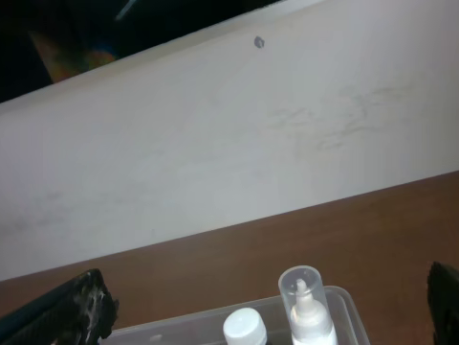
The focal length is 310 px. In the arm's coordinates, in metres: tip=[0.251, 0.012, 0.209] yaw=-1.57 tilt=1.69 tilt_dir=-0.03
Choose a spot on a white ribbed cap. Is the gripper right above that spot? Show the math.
White ribbed cap: pixel (243, 325)
Where the gripper would land: below the image
Gap right in the image ≈ -0.042 m
Gap up in the image ≈ 0.105 m
Image right, in the arm's axes = (cos(yaw), sin(yaw)) = (cos(-1.57), sin(-1.57)) = (0.001, -1.000)
Image up, in the arm's axes = (-sin(yaw), cos(yaw)) = (1.000, 0.001)
Move = gap right × image right + gap up × image up = -0.042 × (0.001, -1.000) + 0.105 × (1.000, 0.001) = (0.105, 0.042) m
Goal = tip + move = (0.251, 0.012) + (0.105, 0.042) = (0.356, 0.054) m
Length of the move = √(0.105² + 0.042²) = 0.113 m
Lined up (within 0.02 m)? 0.113 ≥ 0.02, so no
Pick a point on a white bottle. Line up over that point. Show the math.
White bottle: pixel (300, 286)
Where the gripper would land: below the image
Gap right in the image ≈ 0.007 m
Gap up in the image ≈ 0.097 m
Image right, in the arm's axes = (cos(yaw), sin(yaw)) = (cos(-1.57), sin(-1.57)) = (0.001, -1.000)
Image up, in the arm's axes = (-sin(yaw), cos(yaw)) = (1.000, 0.001)
Move = gap right × image right + gap up × image up = 0.007 × (0.001, -1.000) + 0.097 × (1.000, 0.001) = (0.097, -0.007) m
Goal = tip + move = (0.251, 0.012) + (0.097, -0.007) = (0.348, 0.005) m
Length of the move = √(0.097² + (-0.007)²) = 0.097 m
Already lined up (within 0.02 m)? 0.097 ≥ 0.02, so no
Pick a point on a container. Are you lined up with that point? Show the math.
Container: pixel (190, 330)
Where the gripper would land: below the image
Gap right in the image ≈ -0.104 m
Gap up in the image ≈ 0.145 m
Image right, in the arm's axes = (cos(yaw), sin(yaw)) = (cos(-1.57), sin(-1.57)) = (0.001, -1.000)
Image up, in the arm's axes = (-sin(yaw), cos(yaw)) = (1.000, 0.001)
Move = gap right × image right + gap up × image up = -0.104 × (0.001, -1.000) + 0.145 × (1.000, 0.001) = (0.145, 0.104) m
Goal = tip + move = (0.251, 0.012) + (0.145, 0.104) = (0.396, 0.116) m
Length of the move = √(0.145² + 0.104²) = 0.178 m
Lined up (within 0.02 m)? 0.178 ≥ 0.02, so no
